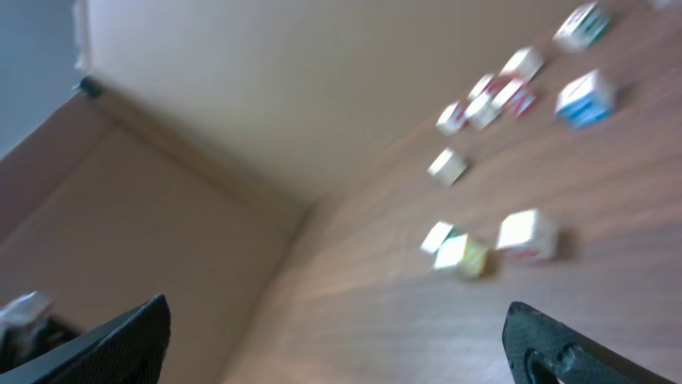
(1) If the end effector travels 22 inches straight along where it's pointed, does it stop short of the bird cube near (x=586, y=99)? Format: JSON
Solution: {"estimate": false}
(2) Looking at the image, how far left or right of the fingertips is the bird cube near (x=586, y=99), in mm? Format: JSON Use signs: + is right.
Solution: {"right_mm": 228}
